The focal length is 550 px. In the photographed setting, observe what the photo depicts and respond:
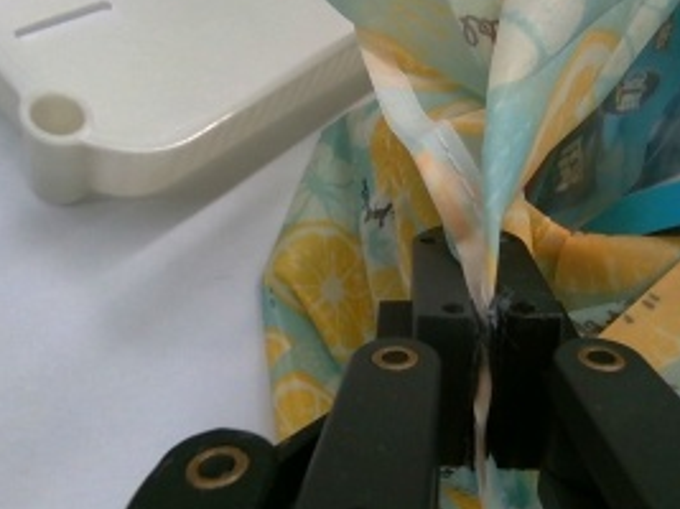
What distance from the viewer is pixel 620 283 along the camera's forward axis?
0.310ft

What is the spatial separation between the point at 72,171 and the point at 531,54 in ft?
0.434

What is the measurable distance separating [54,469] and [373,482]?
13.6 centimetres

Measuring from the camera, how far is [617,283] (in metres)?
0.095

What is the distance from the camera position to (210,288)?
19.2 centimetres

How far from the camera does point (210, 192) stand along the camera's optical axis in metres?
0.205

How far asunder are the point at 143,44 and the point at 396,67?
0.464ft

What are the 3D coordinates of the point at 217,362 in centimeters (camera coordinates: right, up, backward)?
(-3.9, -3.5, -18.4)

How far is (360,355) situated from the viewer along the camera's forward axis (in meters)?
0.075

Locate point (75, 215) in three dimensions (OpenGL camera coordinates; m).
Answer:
(-0.082, 0.012, -0.185)

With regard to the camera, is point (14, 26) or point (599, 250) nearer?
point (599, 250)

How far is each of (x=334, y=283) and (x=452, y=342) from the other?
11.0cm

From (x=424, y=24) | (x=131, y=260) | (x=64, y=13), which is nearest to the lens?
(x=424, y=24)

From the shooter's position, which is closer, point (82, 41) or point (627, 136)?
point (627, 136)

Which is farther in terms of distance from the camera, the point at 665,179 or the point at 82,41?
the point at 82,41

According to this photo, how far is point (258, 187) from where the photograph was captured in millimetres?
214

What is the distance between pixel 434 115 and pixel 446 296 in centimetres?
3.8

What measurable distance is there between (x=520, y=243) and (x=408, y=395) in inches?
1.86

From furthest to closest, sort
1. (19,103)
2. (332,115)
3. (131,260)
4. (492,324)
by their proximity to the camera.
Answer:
(332,115)
(131,260)
(19,103)
(492,324)

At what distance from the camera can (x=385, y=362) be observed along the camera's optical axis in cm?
7.4

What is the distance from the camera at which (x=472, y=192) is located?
0.313ft

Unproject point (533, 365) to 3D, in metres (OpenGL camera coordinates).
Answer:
(0.029, -0.016, -0.078)

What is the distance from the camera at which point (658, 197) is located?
9.2 cm
